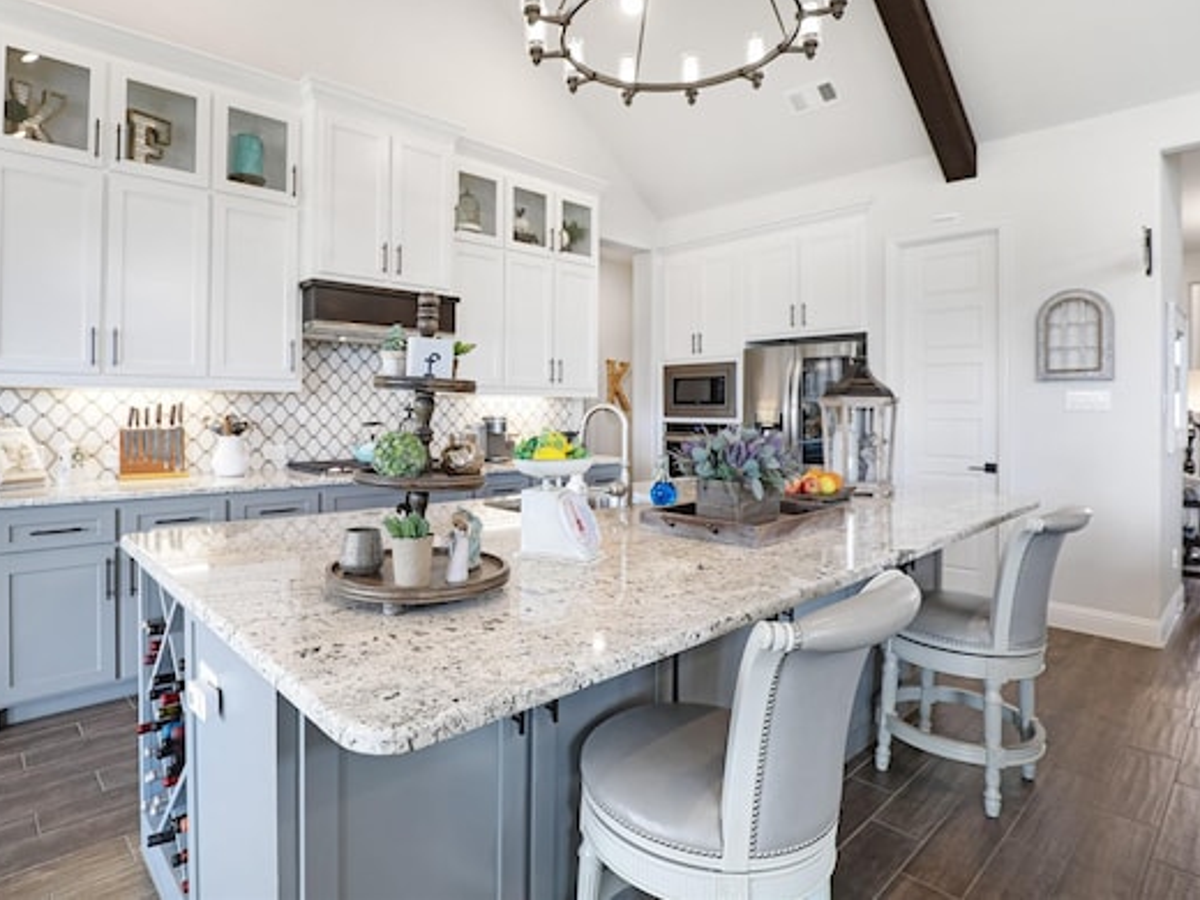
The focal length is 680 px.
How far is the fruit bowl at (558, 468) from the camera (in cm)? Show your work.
Opposite edges: (514, 466), (592, 464)
Physical size: about 19.7 cm
Size in pixels = sqrt((592 - 514)^2 + (466 - 464)^2) = 78 px
Distance from the camera = focal length * physical size / size in pixels = 680 * 19.7 / 78 = 171.7 cm
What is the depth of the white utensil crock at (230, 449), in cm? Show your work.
Opposite edges: (230, 412), (230, 478)
Physical size: about 32.6 cm
Size in pixels = 478 - 412 = 66 px
Distance from the camera = focal length * physical size / size in pixels = 680 * 32.6 / 66 = 335.9 cm
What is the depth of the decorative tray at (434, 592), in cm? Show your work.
Opposite edges: (326, 585), (510, 573)
Physical size: about 32.9 cm
Size in pixels = sqrt((510 - 326)^2 + (585 - 573)^2) = 184 px
Distance from the camera = focal length * physical size / size in pixels = 680 * 32.9 / 184 = 121.6 cm
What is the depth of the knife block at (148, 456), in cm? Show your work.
Opposite edges: (118, 452), (185, 452)
Physical size: about 31.8 cm
Size in pixels = 185 - 118 = 67 px
Distance from the camera = focal length * physical size / size in pixels = 680 * 31.8 / 67 = 322.7 cm
